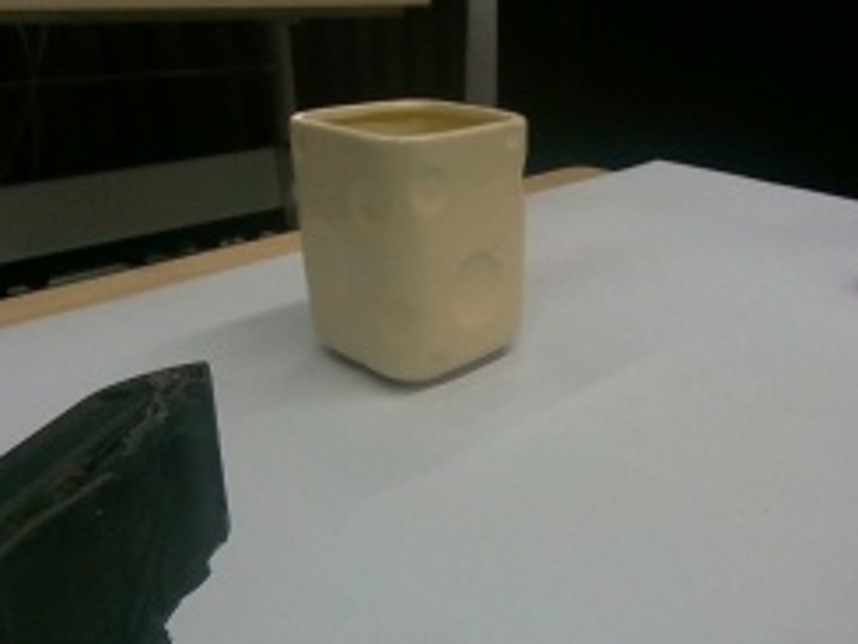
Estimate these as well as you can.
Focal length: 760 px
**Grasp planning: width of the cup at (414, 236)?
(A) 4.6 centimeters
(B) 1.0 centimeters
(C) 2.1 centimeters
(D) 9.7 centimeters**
(D)

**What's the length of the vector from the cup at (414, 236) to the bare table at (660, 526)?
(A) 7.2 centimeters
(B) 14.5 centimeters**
(B)

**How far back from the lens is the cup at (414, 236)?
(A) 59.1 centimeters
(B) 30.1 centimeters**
(B)

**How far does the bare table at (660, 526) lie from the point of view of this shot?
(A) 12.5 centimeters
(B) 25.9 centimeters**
(B)

